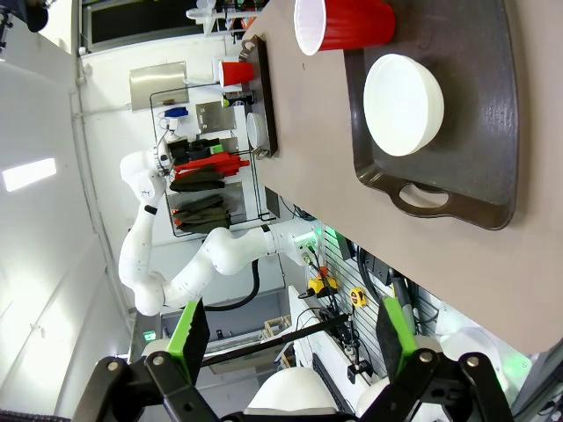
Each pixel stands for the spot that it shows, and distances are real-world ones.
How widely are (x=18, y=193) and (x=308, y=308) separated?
7.755 feet

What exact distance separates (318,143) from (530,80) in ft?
1.600

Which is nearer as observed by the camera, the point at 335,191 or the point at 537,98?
the point at 537,98

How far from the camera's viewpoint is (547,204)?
0.214 meters

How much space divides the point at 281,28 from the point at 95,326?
3.642m

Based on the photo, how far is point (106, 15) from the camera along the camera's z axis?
309.7 cm

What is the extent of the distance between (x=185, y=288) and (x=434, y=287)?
2.867ft

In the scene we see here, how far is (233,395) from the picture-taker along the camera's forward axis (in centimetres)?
404.4

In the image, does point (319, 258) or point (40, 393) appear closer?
point (319, 258)

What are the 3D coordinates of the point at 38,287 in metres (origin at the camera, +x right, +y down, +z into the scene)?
(-2.034, 0.575, 2.018)

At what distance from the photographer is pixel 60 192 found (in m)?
2.712

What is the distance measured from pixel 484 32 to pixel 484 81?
50 millimetres

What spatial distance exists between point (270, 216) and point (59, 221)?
3.008 metres

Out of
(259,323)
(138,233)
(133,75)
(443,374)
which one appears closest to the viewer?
(443,374)

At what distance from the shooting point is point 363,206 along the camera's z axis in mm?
541

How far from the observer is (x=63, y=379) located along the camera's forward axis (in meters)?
1.999

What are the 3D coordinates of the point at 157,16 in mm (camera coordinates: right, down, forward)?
(-1669, -2631, 3346)

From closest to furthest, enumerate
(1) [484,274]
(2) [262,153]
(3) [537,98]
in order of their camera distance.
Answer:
1. (3) [537,98]
2. (1) [484,274]
3. (2) [262,153]

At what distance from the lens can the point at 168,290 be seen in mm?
1055

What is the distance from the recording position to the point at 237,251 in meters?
1.083

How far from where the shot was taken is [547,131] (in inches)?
7.83

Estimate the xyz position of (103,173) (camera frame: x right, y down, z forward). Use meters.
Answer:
(-2.389, -0.580, 3.686)

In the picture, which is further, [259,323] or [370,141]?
[259,323]
